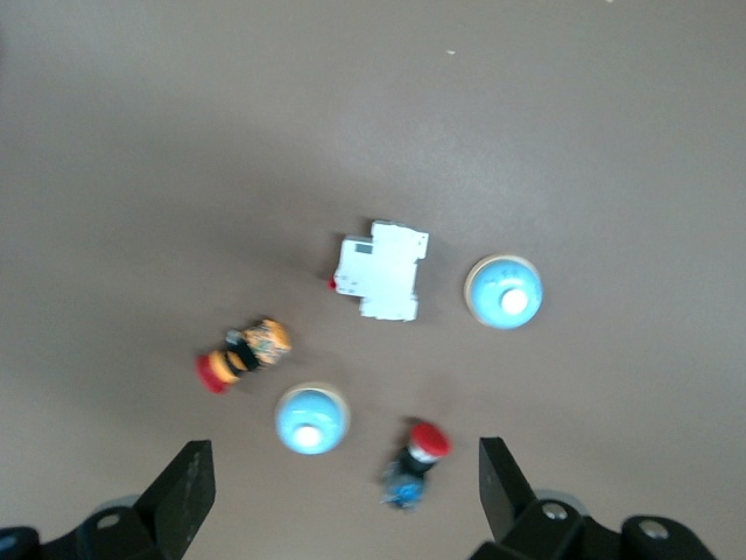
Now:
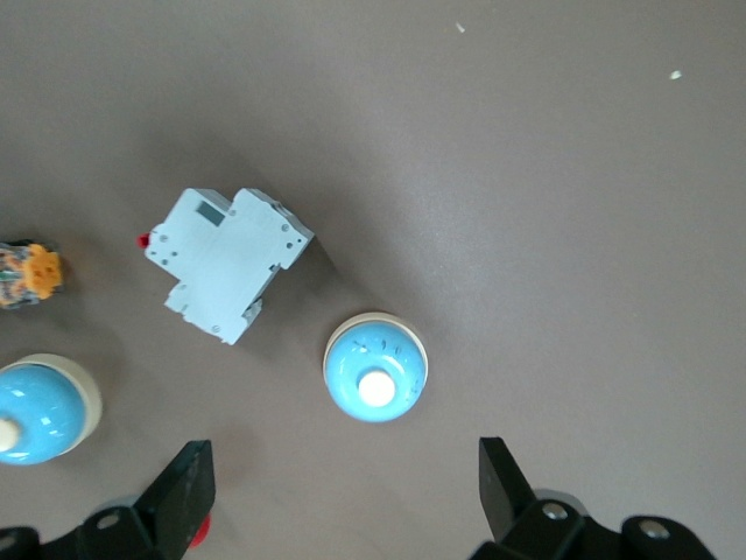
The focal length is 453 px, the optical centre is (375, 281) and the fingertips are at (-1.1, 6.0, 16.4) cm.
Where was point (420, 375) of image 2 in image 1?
[535, 281]
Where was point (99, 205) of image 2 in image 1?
[288, 280]
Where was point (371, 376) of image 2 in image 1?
[506, 296]
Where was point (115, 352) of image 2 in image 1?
[339, 364]
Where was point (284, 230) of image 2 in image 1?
[412, 235]
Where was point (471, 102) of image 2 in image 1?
[480, 93]
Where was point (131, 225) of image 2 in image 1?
[311, 282]
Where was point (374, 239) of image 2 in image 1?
[463, 212]
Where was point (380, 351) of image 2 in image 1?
[504, 278]
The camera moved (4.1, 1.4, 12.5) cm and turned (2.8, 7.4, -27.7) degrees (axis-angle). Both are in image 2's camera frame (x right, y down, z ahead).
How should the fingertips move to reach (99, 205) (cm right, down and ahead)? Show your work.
Same point in image 1: (288, 280)
Lens distortion: small
Corrected for the turn = (288, 280) rotated by (-2.8, -7.4, 27.7) degrees = (233, 246)
Parallax in x = 233 − 99 = 134 px
Pixels from centre = 233 − 375 = -142 px
Depth = (focal length × move right − pixels from centre × move ahead) / parallax = (453 × 4.1 − (-142) × 12.5) / 134 = (1857.3 − (-1775)) / 134 = 3632.3 / 134 = 27.1 cm
Right of the camera ≈ -16.7 cm
Down from the camera ≈ -4.6 cm
Offset = (right, down, depth) − fingertips = (-16.7, -4.6, 27.1) − (-1.1, 6.0, 16.4) = (-15.6, -10.6, 10.7) cm
Between the fingers? no
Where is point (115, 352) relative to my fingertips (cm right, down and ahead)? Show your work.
Same point in image 1: (339, 364)
Lens distortion: small
Corrected for the turn = (339, 364) rotated by (-2.8, -7.4, 27.7) degrees = (240, 347)
Parallax in x = 240 − 115 = 125 px
Pixels from centre = 240 − 375 = -135 px
Depth = (focal length × move right − pixels from centre × move ahead) / parallax = (453 × 4.1 − (-135) × 12.5) / 125 = (1857.3 − (-1687.5)) / 125 = 3544.8 / 125 = 28.4 cm
Right of the camera ≈ -16.5 cm
Down from the camera ≈ 4.5 cm
Offset = (right, down, depth) − fingertips = (-16.5, 4.5, 28.4) − (-1.1, 6.0, 16.4) = (-15.4, -1.5, 12.0) cm
Between the fingers? no
